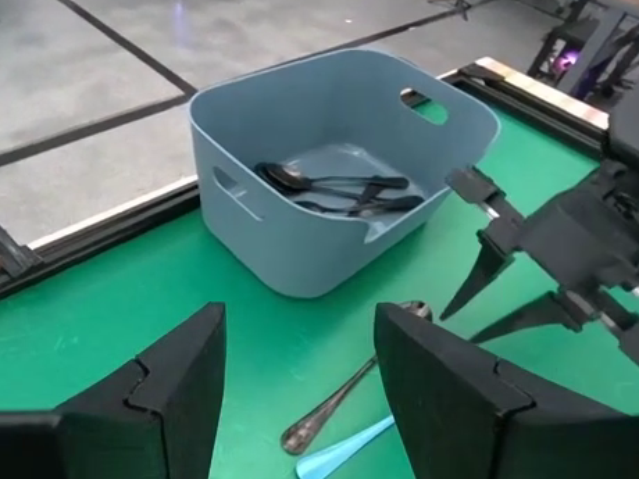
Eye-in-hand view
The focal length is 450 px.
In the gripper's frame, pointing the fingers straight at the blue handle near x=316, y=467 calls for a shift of 2.6 centimetres right and 18.2 centimetres down.
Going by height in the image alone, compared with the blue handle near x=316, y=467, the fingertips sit higher.
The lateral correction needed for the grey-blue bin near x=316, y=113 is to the right.
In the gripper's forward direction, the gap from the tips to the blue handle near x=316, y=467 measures 12.9 centimetres.
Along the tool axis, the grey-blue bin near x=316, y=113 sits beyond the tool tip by 42.0 centimetres.
